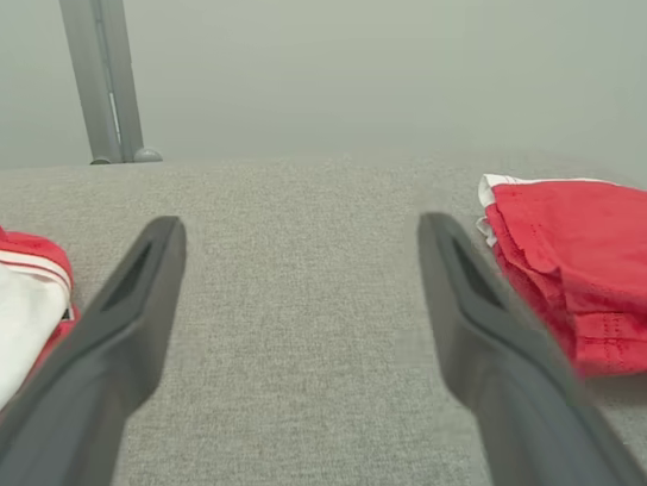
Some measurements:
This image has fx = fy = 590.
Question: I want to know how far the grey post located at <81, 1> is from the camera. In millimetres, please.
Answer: Roughly 632mm.

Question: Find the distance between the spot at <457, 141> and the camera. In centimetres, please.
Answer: Roughly 77.7cm.

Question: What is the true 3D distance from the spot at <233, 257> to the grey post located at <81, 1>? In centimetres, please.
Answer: Around 46.8cm, point to point.

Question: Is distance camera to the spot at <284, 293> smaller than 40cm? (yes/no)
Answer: Yes

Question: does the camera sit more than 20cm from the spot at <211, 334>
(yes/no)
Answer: Yes

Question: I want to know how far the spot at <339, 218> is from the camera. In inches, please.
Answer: The depth is 15.1in.

